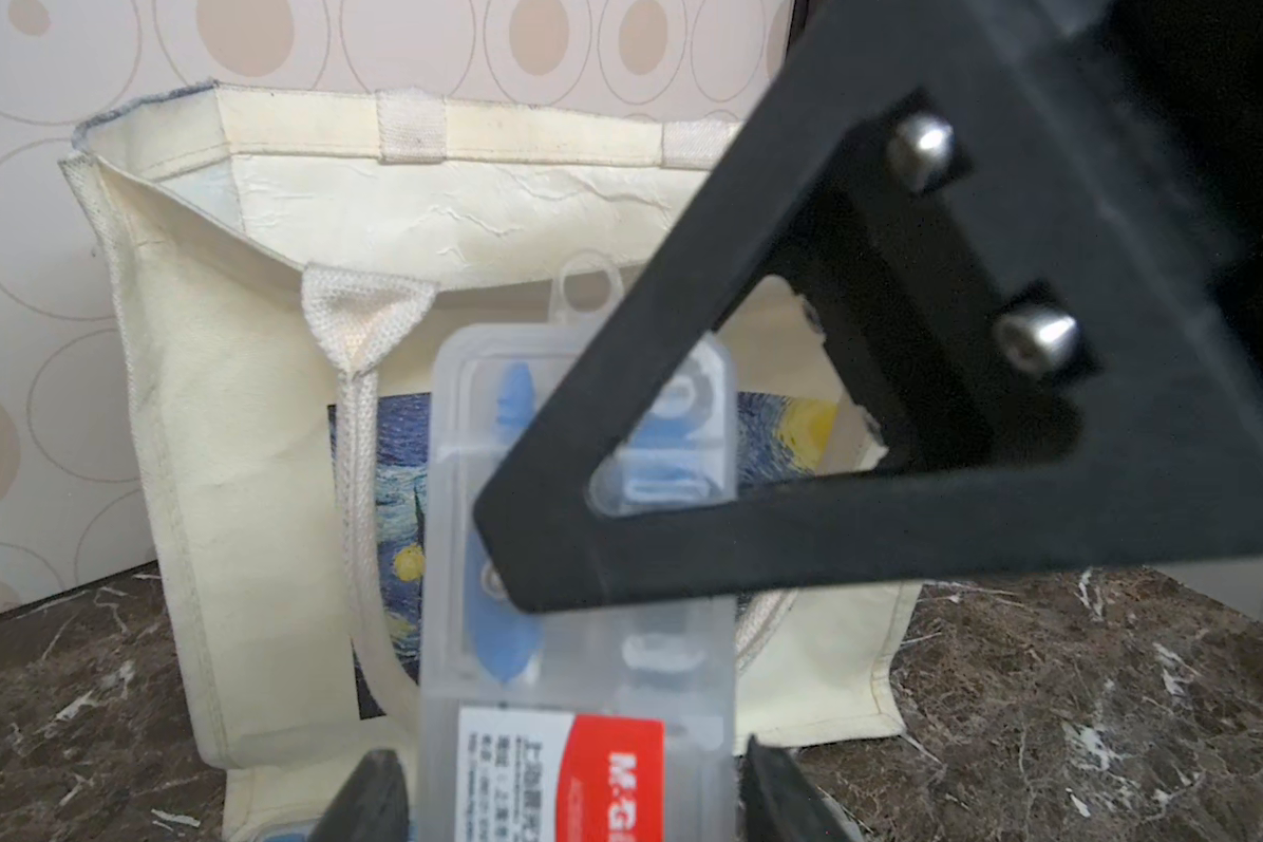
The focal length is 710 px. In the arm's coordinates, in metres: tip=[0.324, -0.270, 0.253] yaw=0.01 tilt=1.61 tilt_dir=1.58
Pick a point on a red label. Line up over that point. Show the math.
Red label: pixel (583, 742)
Where the gripper would land: (571, 787)
Gap right in the picture ≈ 0.001 m
Gap up in the picture ≈ -0.001 m
Picture right, in the arm's axes = (cos(yaw), sin(yaw)) = (cos(0.01), sin(0.01)) = (1.000, 0.010)
Picture up, in the arm's axes = (-sin(yaw), cos(yaw)) = (-0.010, 1.000)
Move = gap right × picture right + gap up × picture up = 0.001 × (1.000, 0.010) + (-0.001) × (-0.010, 1.000) = (0.001, -0.001) m
New position = tip + move = (0.324, -0.270) + (0.001, -0.001) = (0.325, -0.271) m
Distance to move = √(0.001² + (-0.001)²) = 0.001 m
Already lined up (within 0.02 m)? 0.001 < 0.02, so yes
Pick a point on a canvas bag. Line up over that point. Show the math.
Canvas bag: pixel (225, 413)
Where the gripper would land: (571, 787)
Gap right in the picture ≈ -0.117 m
Gap up in the picture ≈ 0.154 m
Picture right, in the arm's axes = (cos(yaw), sin(yaw)) = (cos(0.01), sin(0.01)) = (1.000, 0.010)
Picture up, in the arm's axes = (-sin(yaw), cos(yaw)) = (-0.010, 1.000)
Move = gap right × picture right + gap up × picture up = -0.117 × (1.000, 0.010) + 0.154 × (-0.010, 1.000) = (-0.119, 0.153) m
New position = tip + move = (0.324, -0.270) + (-0.119, 0.153) = (0.205, -0.117) m
Distance to move = √((-0.119)² + 0.153²) = 0.194 m
Already lined up (within 0.02 m)? 0.194 ≥ 0.02, so no
